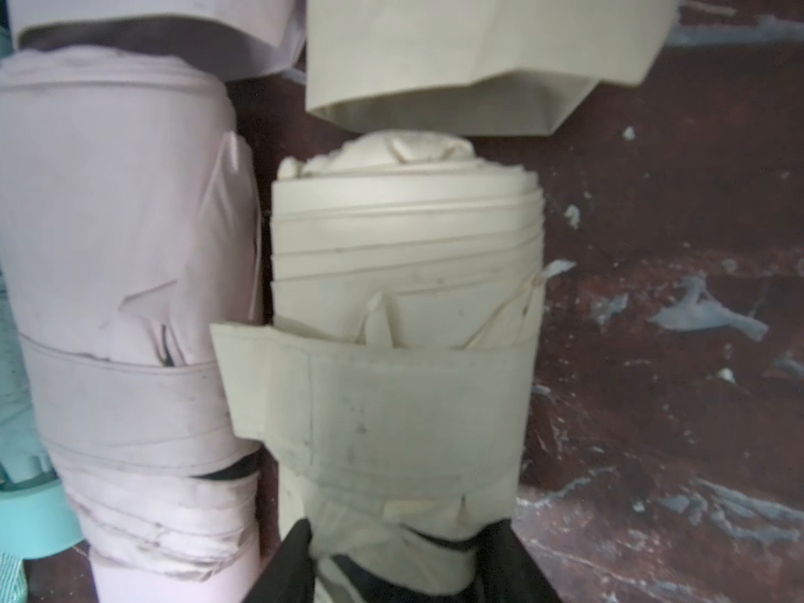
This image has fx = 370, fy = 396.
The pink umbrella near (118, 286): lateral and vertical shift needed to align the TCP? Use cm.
left by 6.6, up by 5.6
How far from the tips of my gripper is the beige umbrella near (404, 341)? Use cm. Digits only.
5.3
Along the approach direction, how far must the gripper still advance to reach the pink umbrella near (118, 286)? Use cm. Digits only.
1.9
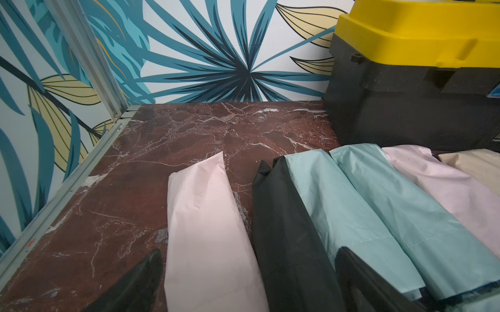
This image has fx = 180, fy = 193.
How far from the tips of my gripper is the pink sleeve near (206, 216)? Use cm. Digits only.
10.5
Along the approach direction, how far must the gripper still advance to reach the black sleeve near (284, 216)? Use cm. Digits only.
5.7
